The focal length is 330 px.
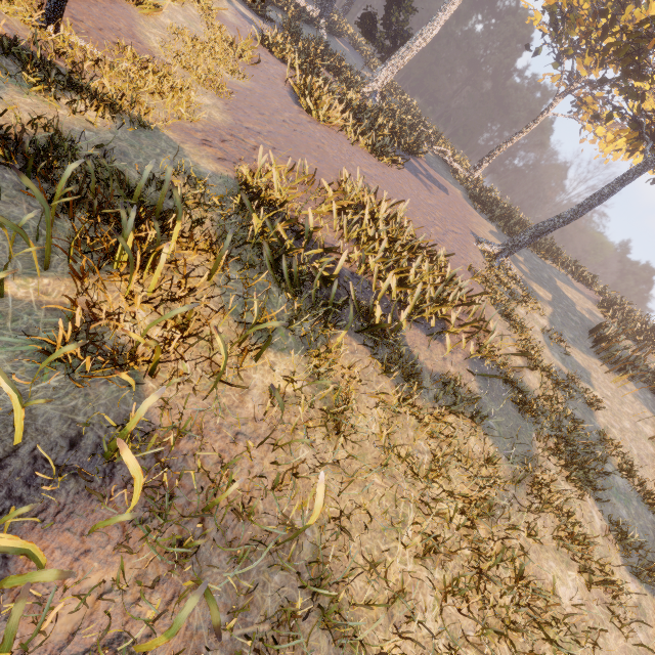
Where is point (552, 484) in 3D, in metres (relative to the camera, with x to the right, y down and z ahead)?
(4.28, 3.00, 6.25)

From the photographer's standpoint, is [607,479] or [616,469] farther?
[616,469]

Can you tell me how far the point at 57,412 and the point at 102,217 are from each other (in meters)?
2.80

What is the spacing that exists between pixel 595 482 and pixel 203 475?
843 cm

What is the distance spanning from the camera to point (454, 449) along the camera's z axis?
556 centimetres

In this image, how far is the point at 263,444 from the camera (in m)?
3.77

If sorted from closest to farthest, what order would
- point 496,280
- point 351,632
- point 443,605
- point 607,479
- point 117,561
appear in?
point 117,561, point 351,632, point 443,605, point 607,479, point 496,280

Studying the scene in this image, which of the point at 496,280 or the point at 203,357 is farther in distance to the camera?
the point at 496,280

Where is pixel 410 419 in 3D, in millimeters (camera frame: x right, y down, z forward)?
(1412, 1550, 5543)

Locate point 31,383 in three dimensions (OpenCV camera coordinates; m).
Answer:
(-2.39, 0.45, 2.64)

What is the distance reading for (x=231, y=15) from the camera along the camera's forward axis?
651 inches

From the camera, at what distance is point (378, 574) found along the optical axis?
3.37 meters

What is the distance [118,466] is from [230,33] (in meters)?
19.2

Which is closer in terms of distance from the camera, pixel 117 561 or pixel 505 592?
pixel 117 561

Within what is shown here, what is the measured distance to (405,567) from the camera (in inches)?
151

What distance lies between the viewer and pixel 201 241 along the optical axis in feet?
16.2

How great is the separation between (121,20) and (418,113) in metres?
31.4

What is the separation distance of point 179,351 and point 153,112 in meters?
6.43

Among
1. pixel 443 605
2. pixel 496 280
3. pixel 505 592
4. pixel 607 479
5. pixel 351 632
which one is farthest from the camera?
pixel 496 280

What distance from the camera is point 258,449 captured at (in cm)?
369

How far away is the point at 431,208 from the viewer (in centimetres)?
1609

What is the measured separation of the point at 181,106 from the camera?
7980 millimetres

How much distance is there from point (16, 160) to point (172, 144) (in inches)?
123
